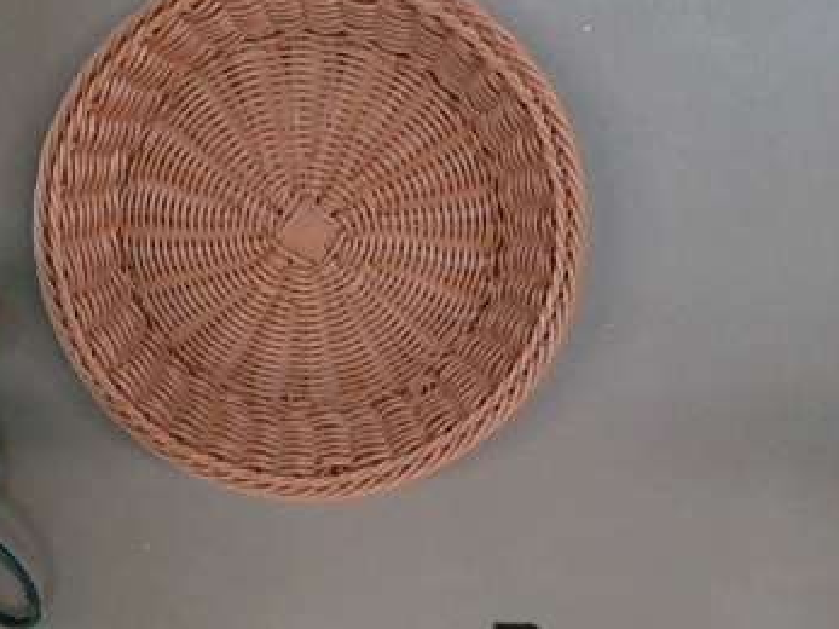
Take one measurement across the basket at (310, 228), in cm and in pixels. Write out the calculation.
True size ≈ 28.9 cm
Edges: (37, 223), (583, 223)
Size in pixels = 583 - 37 = 546 px
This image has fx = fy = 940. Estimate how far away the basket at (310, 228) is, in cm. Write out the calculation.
Depth = focal length · true size / size in pixels = 940 · 28.9 / 546 = 49.8 cm
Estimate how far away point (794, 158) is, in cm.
52.5
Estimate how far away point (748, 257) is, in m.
0.540
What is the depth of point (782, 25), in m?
0.508
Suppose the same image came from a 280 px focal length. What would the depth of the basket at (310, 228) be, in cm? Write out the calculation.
Depth = focal length · true size / size in pixels = 280 · 28.9 / 546 = 14.8 cm
